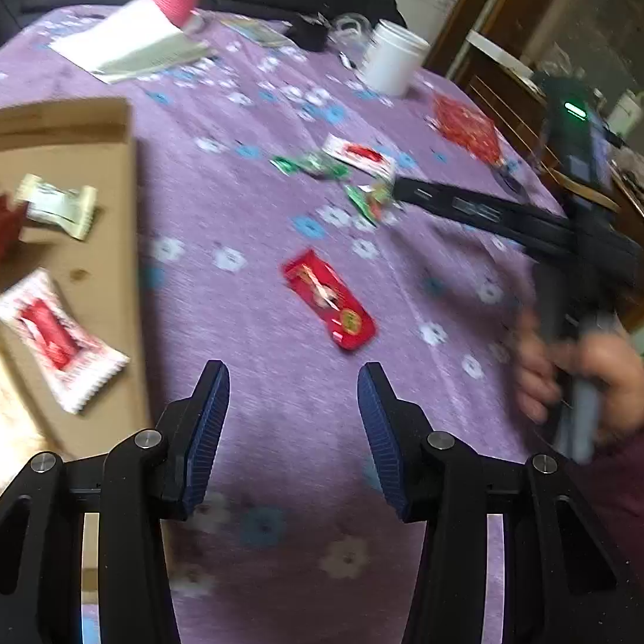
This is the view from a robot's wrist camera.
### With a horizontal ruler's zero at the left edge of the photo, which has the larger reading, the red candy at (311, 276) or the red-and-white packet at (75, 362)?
the red candy

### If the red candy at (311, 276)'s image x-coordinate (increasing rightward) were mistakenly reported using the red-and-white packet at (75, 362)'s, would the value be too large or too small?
too small

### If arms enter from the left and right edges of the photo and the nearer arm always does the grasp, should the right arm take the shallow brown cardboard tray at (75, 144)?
no

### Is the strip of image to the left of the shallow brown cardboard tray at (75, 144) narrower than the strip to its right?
yes

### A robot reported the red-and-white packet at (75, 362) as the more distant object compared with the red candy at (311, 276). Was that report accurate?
no

